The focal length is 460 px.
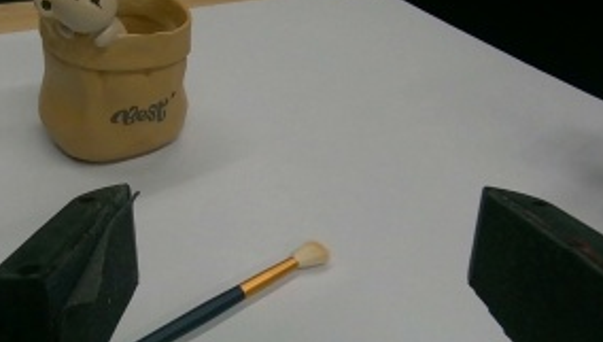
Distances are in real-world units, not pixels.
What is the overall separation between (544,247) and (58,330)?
0.257 feet

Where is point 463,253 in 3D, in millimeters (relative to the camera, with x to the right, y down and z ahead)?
(96, 49, 281)

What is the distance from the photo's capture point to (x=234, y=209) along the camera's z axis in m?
0.258

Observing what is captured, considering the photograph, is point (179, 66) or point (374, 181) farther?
point (374, 181)

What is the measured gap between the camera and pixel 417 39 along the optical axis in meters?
0.541

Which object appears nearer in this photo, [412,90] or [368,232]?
[368,232]

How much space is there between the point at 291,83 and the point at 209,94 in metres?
0.077

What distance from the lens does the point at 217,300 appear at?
201mm

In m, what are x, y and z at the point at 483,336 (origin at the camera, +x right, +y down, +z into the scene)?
(0.090, 0.083, 0.235)

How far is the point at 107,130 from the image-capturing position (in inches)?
9.55

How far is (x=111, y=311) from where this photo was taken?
78 mm

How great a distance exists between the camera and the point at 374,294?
0.238m

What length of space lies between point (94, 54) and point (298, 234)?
14.0 centimetres

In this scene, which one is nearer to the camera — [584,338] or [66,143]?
[584,338]

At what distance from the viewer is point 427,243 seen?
11.03 inches

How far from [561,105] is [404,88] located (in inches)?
6.99

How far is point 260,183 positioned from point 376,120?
0.139 m

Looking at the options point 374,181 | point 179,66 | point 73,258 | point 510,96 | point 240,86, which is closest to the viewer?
point 73,258

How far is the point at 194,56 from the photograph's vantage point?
1.259ft

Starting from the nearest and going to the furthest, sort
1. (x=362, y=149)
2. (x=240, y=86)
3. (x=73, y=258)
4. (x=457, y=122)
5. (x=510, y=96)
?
(x=73, y=258)
(x=362, y=149)
(x=240, y=86)
(x=457, y=122)
(x=510, y=96)

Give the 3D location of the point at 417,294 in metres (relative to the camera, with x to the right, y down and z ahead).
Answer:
(0.060, 0.065, 0.246)

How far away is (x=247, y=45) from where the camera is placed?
42.5cm

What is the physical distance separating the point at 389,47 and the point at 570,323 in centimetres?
45.8
